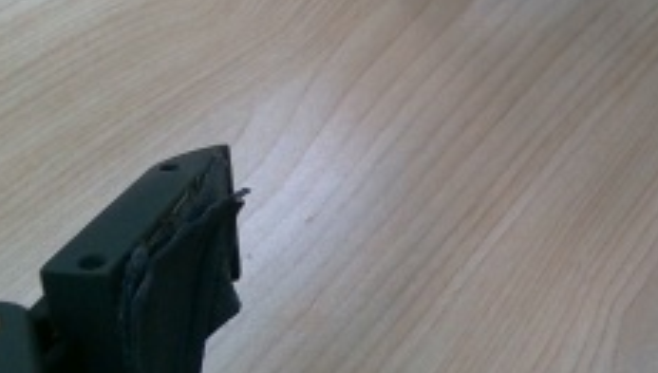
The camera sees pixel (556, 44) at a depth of 20.2 cm.
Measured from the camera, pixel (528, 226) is 17.7 cm away.
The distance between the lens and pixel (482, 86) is 19.4 cm.
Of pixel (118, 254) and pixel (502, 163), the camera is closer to pixel (118, 254).
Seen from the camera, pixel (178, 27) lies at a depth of 19.8 cm.
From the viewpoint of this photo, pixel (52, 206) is 17.5 cm away.
